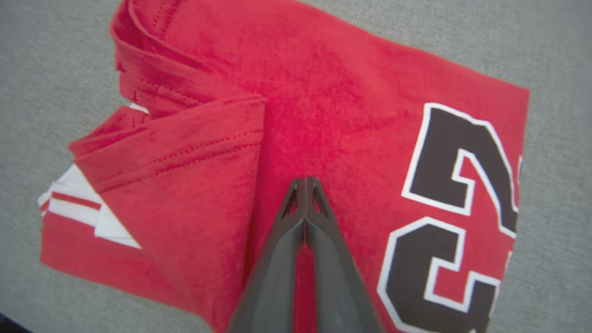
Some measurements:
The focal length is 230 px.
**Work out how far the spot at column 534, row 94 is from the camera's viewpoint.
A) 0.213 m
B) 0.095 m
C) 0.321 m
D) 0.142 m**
D) 0.142 m

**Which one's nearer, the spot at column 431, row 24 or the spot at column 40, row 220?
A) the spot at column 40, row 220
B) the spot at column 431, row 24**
A) the spot at column 40, row 220

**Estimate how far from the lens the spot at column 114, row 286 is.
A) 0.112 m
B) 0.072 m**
A) 0.112 m

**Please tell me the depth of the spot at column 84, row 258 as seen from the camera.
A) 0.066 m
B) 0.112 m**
B) 0.112 m

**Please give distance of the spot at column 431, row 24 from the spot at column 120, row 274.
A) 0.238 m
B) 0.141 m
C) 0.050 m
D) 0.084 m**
A) 0.238 m

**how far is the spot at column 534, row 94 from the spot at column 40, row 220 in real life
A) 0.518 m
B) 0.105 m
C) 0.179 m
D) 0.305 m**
D) 0.305 m

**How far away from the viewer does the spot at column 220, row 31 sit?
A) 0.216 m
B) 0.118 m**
B) 0.118 m

